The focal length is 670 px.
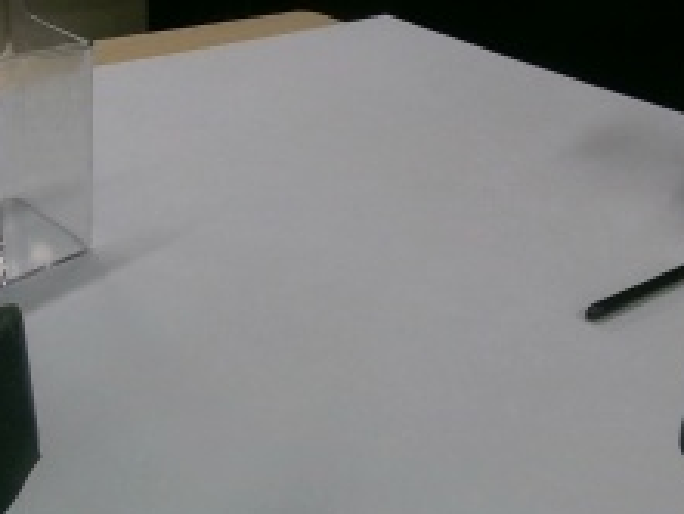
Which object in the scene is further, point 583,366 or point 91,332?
point 583,366

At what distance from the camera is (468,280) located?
32.1cm

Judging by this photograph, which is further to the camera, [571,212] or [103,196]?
[571,212]

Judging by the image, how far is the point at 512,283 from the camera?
0.327m

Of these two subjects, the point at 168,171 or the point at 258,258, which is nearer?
the point at 258,258

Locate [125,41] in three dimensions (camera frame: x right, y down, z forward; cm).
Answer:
(-19.0, -18.8, 58.2)

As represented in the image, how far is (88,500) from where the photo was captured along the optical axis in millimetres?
180

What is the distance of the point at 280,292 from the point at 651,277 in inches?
8.06

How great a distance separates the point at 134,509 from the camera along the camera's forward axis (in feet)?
0.594

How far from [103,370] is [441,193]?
0.762ft

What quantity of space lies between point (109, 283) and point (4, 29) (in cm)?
10.6

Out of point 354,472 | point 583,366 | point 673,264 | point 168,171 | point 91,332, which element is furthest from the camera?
point 673,264

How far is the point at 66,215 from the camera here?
0.254 meters

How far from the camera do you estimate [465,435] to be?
23.5 cm

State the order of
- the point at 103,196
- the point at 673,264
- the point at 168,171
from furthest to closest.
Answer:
the point at 673,264 > the point at 168,171 > the point at 103,196

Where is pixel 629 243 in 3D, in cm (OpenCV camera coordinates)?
(16.1, -0.7, 39.0)

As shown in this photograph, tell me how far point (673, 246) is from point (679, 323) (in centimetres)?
8.5

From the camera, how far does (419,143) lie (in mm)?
449

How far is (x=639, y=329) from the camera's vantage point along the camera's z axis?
12.45 inches

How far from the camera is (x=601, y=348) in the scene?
29.7cm

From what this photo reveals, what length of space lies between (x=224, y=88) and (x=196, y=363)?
0.916 ft

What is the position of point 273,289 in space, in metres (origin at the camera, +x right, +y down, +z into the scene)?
(-0.029, 0.014, 0.281)

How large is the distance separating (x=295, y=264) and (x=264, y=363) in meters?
0.069
